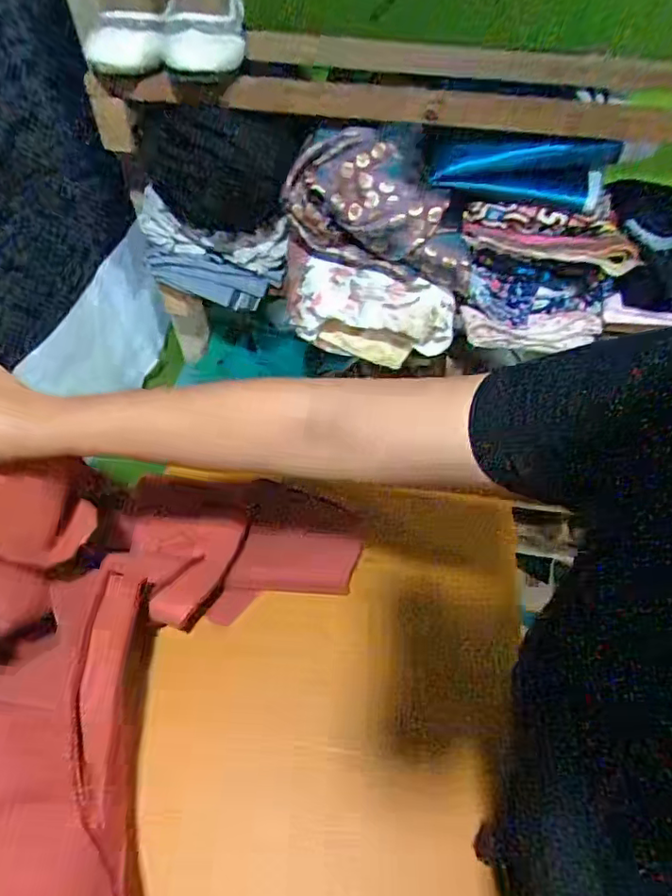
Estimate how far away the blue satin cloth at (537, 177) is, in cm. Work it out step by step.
Edge pixels: (428, 165), (602, 177)
Real size ≈ 19.2 cm
Size in the image = √((602 − 428)² + (177 − 165)²) = 174 px
Focal length ≈ 560 px
Distance = focal length × real size ÷ size in the image = 560 × 19.2 ÷ 174 = 61.8 cm
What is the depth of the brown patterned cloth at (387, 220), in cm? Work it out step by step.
Edge pixels: (286, 212), (455, 213)
Real size ≈ 19.4 cm
Size in the image = √((455 − 286)² + (213 − 212)²) = 169 px
Distance = focal length × real size ÷ size in the image = 560 × 19.4 ÷ 169 = 64.3 cm
